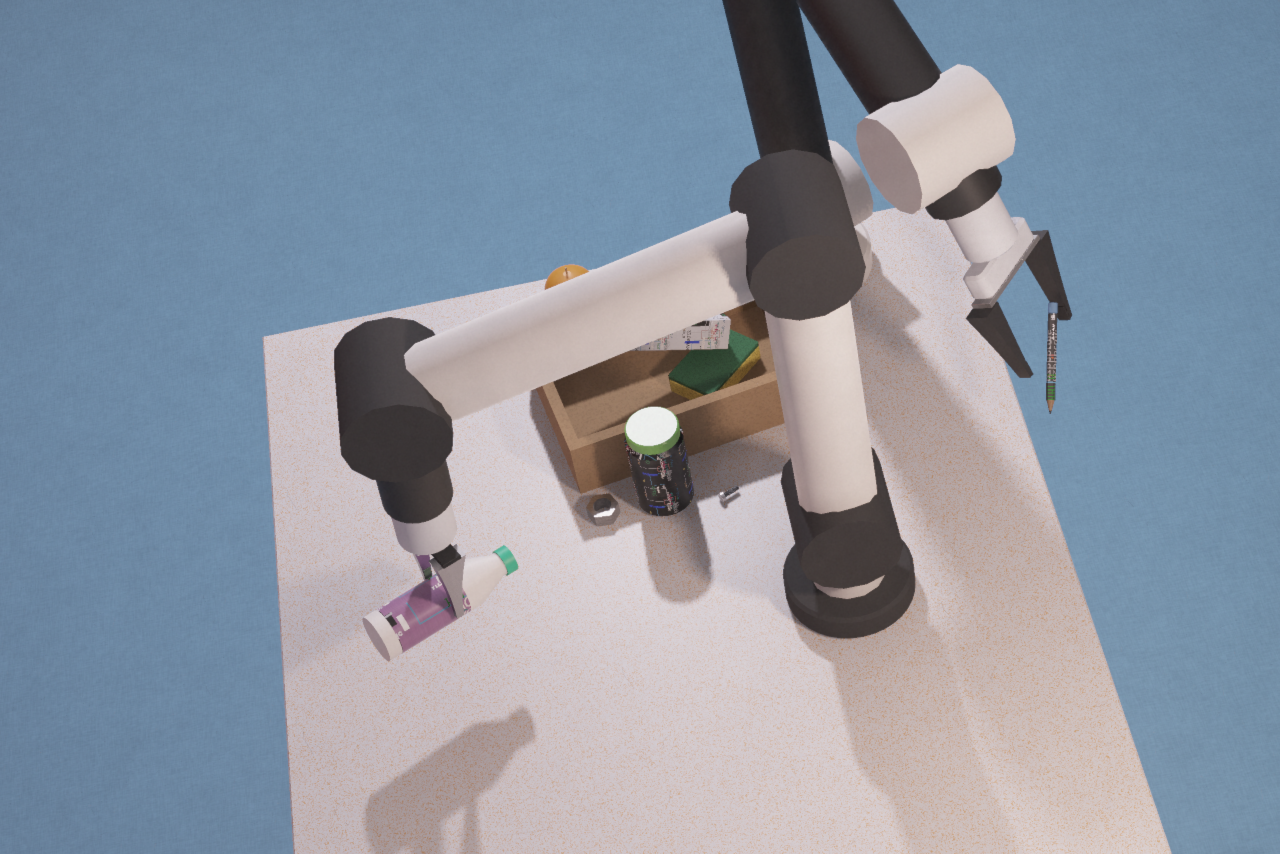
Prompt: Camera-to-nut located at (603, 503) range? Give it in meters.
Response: I'd estimate 2.84 metres.

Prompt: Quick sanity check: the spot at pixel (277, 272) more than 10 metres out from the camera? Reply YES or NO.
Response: NO

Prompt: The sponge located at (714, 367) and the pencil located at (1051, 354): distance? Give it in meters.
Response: I'd say 0.45 metres.

